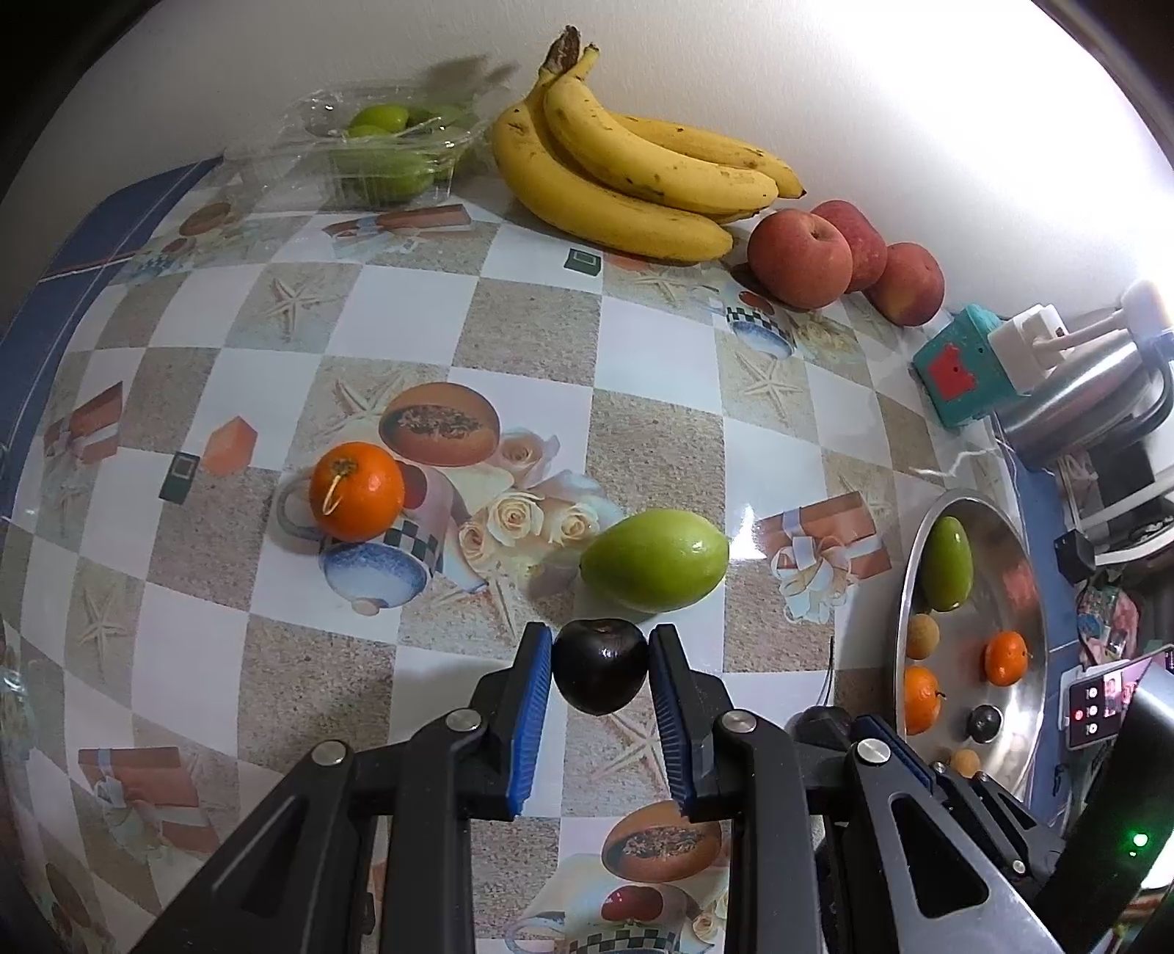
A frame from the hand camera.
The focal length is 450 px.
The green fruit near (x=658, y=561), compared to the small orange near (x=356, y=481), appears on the right side in the image.
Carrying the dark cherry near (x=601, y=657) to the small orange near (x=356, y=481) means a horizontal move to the left in the frame.
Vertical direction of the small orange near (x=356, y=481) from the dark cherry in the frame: up
